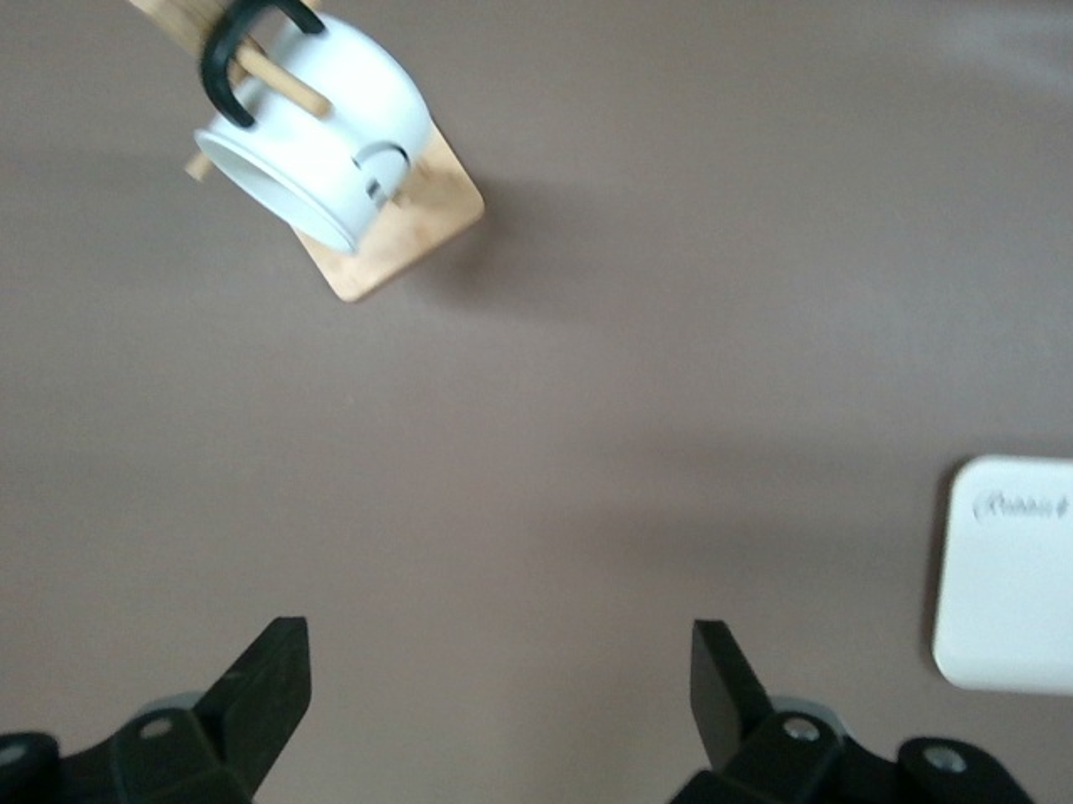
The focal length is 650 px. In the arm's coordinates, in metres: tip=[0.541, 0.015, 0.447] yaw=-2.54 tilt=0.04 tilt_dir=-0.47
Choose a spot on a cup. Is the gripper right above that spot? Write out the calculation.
Cup: pixel (326, 175)
Where the gripper would land: (540, 447)
Offset right in the image ≈ -0.096 m
Offset up in the image ≈ 0.169 m
Image right, in the arm's axes = (cos(yaw), sin(yaw)) = (cos(-2.54), sin(-2.54)) = (-0.824, -0.566)
Image up, in the arm's axes = (-sin(yaw), cos(yaw)) = (0.566, -0.824)
Move = offset right × image right + offset up × image up = -0.096 × (-0.824, -0.566) + 0.169 × (0.566, -0.824) = (0.175, -0.085) m
New position = tip + move = (0.541, 0.015) + (0.175, -0.085) = (0.716, -0.070) m
Length of the move = √(0.175² + (-0.085)²) = 0.195 m
Lined up (within 0.02 m)? 0.195 ≥ 0.02, so no
